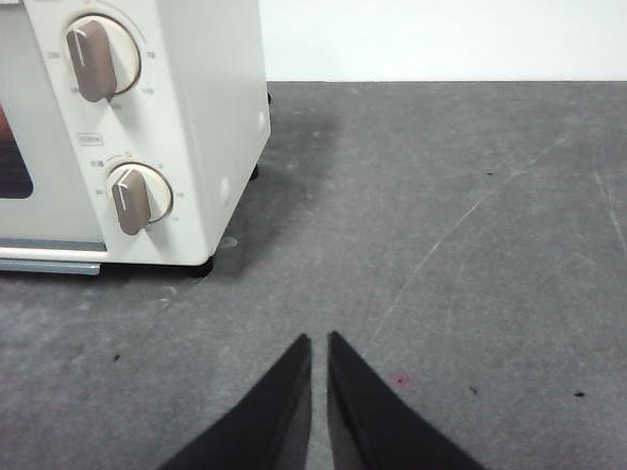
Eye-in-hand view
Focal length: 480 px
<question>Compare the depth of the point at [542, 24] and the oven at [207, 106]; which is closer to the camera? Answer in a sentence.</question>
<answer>Between the point at [542, 24] and the oven at [207, 106], the one that comes first in depth is the oven at [207, 106].</answer>
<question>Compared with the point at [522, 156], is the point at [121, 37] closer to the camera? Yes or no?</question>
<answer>Yes</answer>
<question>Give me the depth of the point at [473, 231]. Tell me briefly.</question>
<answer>The point at [473, 231] sits 366 millimeters from the camera.</answer>
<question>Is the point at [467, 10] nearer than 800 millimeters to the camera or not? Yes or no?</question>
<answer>Yes</answer>
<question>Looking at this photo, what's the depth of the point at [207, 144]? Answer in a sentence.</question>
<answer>The estimated depth of the point at [207, 144] from the camera is 282 millimeters.</answer>
